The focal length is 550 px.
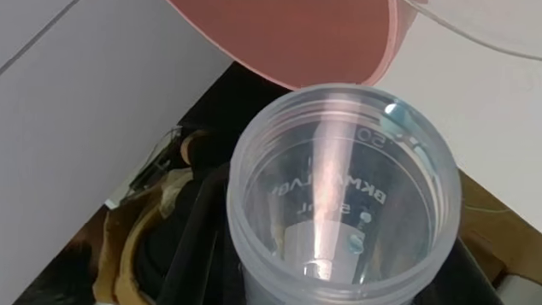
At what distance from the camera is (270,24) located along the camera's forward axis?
253mm

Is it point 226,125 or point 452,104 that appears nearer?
point 452,104

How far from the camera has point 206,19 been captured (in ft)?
0.847

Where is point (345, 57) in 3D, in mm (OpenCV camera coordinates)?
(30, -37, 222)

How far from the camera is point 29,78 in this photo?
0.391 metres

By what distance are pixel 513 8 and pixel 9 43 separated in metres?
0.291

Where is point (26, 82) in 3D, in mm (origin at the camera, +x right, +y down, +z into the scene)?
(-172, -49, 390)

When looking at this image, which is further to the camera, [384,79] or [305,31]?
[384,79]

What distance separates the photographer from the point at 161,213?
1.064 m

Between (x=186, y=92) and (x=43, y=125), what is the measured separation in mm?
249

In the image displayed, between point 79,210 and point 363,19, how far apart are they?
46.8 centimetres

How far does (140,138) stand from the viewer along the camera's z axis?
2.073 feet

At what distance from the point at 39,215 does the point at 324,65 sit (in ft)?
1.303

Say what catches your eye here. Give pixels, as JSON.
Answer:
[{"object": "clear graduated test tube", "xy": [342, 185]}]

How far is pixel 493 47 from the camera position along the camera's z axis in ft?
0.843

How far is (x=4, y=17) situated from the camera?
33.6 centimetres

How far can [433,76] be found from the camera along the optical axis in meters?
0.306

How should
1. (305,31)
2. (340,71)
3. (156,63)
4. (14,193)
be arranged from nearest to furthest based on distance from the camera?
1. (340,71)
2. (305,31)
3. (14,193)
4. (156,63)
